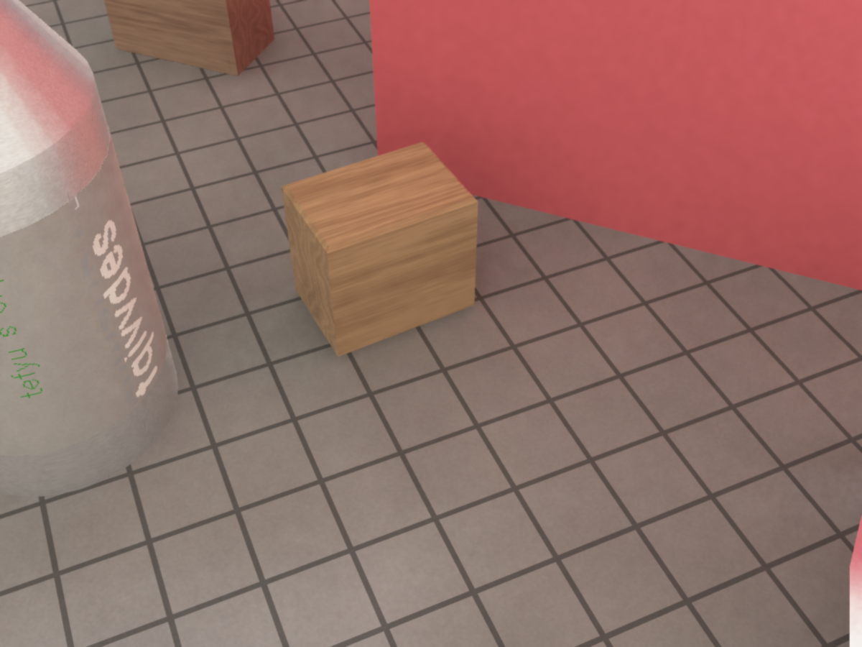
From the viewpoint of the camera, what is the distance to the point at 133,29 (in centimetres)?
34.7

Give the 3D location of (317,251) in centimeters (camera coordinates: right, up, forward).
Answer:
(-2.6, 1.7, 23.3)

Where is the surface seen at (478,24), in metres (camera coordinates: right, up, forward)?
(0.012, 0.077, 0.258)

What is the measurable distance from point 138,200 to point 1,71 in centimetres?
13.1

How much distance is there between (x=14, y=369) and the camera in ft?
0.637

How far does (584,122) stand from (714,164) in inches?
1.40

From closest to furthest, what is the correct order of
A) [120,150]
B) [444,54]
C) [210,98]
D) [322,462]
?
[322,462]
[444,54]
[120,150]
[210,98]

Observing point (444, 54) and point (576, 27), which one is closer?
point (576, 27)

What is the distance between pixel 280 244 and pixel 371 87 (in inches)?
3.30

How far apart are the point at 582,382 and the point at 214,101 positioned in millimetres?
166

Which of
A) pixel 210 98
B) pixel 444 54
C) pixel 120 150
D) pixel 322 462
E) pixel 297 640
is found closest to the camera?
pixel 297 640

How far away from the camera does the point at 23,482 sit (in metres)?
0.218

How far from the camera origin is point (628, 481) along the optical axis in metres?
0.224

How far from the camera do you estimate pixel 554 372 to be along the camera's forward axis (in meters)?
0.248

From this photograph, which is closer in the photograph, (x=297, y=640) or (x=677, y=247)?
(x=297, y=640)

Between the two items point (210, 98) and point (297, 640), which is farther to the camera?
point (210, 98)

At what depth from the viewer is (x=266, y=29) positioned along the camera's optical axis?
0.353 m

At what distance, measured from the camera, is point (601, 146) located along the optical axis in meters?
0.268

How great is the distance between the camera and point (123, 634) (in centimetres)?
19.9

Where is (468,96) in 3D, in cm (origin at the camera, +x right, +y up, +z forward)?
(1.0, 6.2, 27.4)

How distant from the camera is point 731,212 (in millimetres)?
267

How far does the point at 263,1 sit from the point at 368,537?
209mm
